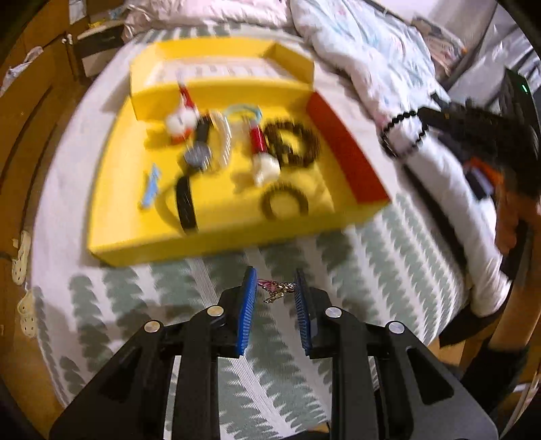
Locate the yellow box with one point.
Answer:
(216,220)

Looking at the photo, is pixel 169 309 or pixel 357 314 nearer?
pixel 169 309

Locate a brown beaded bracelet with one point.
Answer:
(292, 144)

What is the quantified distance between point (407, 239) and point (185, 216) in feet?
1.108

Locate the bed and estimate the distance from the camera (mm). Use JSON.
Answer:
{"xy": [372, 288], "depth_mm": 252}

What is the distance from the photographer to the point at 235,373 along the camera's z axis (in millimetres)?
178

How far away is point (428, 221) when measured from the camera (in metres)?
0.353

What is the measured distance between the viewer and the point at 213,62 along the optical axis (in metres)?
0.348

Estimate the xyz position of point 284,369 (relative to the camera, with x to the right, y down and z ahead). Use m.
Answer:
(0.015, 0.167, 0.192)

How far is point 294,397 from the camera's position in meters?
0.175

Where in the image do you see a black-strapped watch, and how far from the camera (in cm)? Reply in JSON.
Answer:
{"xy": [185, 202], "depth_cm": 21.4}

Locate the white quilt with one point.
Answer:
[422,101]

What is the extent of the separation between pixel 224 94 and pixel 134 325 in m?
0.356

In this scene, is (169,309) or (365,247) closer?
(169,309)

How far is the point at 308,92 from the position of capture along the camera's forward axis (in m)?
0.337

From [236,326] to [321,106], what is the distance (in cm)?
37.2

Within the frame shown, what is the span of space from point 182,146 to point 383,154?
39.0 centimetres

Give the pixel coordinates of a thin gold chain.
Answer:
[278, 290]

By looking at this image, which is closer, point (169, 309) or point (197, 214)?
point (169, 309)

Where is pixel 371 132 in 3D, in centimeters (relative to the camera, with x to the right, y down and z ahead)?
(22.3, -19.5, 40.1)

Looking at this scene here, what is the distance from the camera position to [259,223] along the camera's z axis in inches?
7.19

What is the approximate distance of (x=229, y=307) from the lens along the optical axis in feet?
0.277

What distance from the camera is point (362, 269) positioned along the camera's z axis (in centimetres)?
25.8
